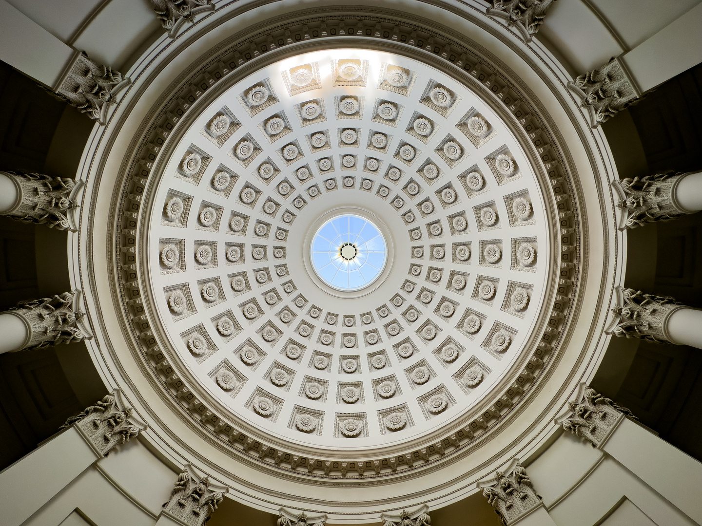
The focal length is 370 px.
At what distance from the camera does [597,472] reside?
12.2m

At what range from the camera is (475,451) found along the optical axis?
1563cm

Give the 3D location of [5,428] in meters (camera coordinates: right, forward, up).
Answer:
(-9.95, 10.78, -4.77)

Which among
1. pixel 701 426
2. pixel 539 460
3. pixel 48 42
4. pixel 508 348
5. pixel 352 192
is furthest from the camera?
pixel 352 192

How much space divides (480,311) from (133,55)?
17.9 m

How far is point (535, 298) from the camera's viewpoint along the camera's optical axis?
16.4 meters

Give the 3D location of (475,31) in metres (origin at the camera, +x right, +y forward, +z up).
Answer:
(4.03, 12.16, 7.50)

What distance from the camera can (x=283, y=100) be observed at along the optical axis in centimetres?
1628

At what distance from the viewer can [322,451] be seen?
16609 mm

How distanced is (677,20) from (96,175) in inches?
648

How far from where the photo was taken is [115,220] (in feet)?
44.7

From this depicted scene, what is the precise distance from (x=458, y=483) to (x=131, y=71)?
18203mm

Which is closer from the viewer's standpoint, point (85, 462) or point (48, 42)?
point (48, 42)

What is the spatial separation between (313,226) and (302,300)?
462 centimetres

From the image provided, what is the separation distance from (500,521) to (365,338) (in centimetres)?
1117

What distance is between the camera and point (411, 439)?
665 inches

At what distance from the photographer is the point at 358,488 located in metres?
15.8

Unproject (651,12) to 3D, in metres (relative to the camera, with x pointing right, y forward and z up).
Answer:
(7.31, 9.12, 6.09)

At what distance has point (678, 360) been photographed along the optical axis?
11.9 m

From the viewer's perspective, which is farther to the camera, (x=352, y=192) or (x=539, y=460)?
(x=352, y=192)

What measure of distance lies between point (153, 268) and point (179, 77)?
7514 mm

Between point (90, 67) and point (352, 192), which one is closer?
point (90, 67)

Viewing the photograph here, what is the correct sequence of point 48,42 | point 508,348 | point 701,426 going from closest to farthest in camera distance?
1. point 48,42
2. point 701,426
3. point 508,348
